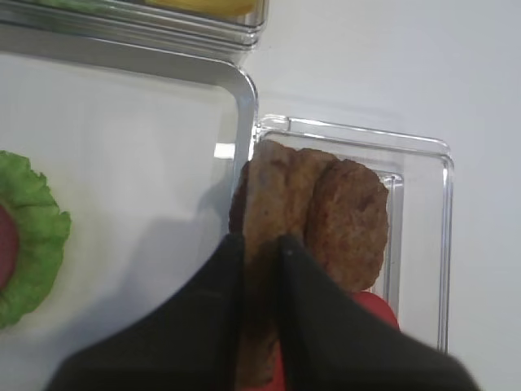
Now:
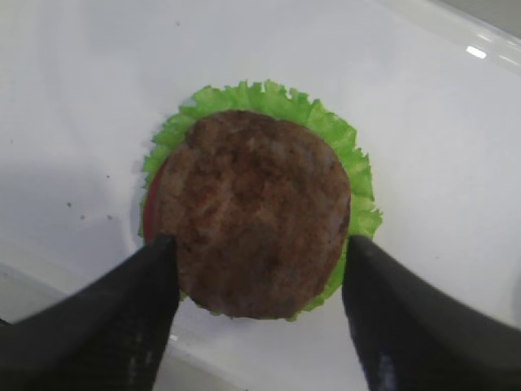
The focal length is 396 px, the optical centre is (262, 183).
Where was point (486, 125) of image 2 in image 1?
[121, 138]
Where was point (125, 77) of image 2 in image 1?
out of view
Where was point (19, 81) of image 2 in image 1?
out of view
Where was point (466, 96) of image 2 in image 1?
[99, 122]
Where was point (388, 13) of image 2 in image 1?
[17, 78]
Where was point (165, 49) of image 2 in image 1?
out of view
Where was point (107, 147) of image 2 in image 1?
out of view
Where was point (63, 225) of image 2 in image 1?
out of view
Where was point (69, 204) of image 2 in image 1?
out of view
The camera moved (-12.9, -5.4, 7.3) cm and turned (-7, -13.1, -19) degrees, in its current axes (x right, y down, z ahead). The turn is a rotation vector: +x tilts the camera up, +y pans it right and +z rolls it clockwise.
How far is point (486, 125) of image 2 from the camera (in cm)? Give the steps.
Match in image 1: (121, 138)
Lens distortion: small
Corrected for the turn = (121, 138) rotated by (7, 13.1, 19) degrees = (242, 64)
Shift in x = 242 - 486 = -244 px
Pixels from centre = 242 - 262 = -20 px
Depth = (focal length · move right - pixels from centre · move ahead) / shift = (396 · (-12.9) - (-20) · 7.3) / (-244) = (-5108.4 - (-146)) / (-244) = -4962.4 / (-244) = 20.3 cm
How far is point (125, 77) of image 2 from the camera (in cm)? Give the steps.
Match in image 1: out of view, so can't triangulate
Depth ≈ 21.0 cm
